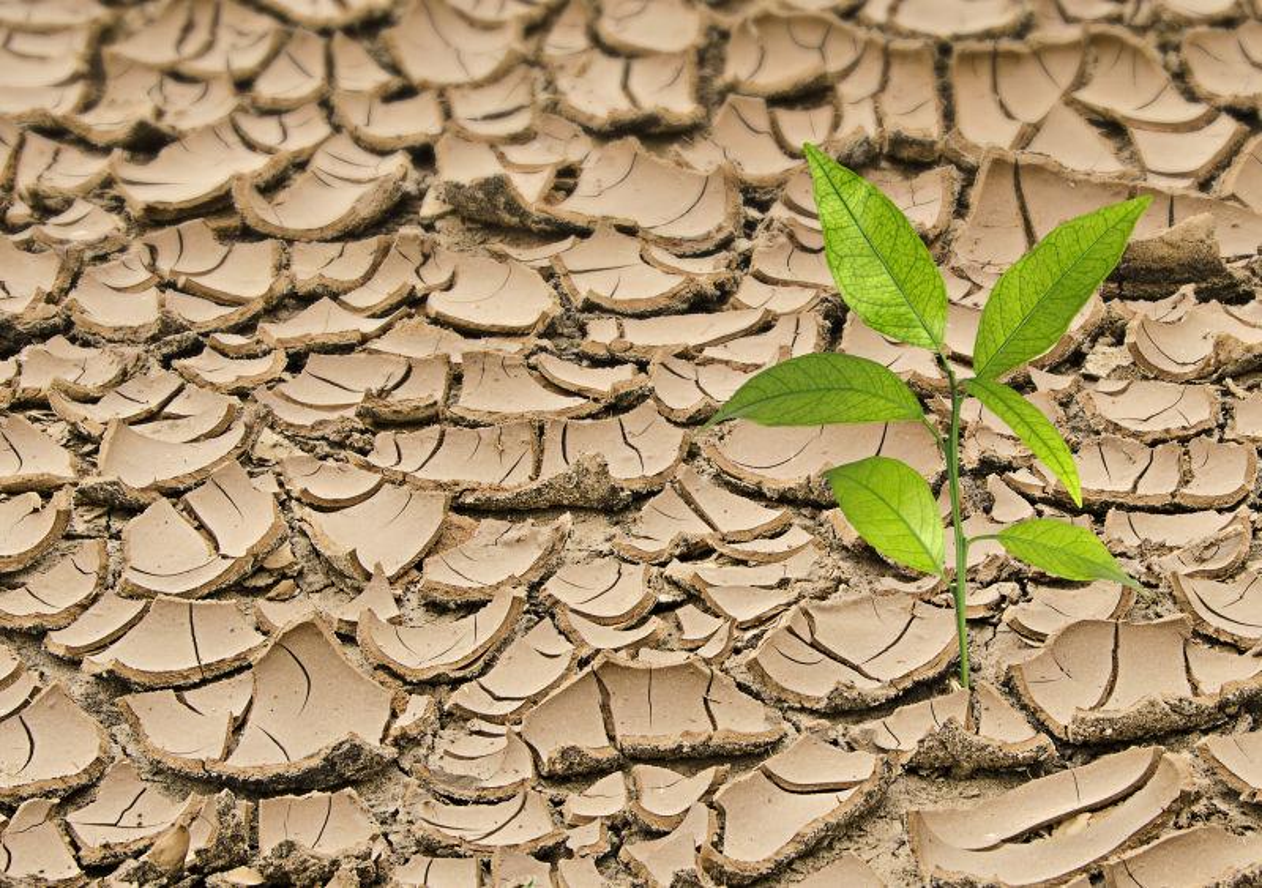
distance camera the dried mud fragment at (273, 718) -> ~70.3 cm
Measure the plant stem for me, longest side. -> ~8.9 cm
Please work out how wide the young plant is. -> ~11.4 cm
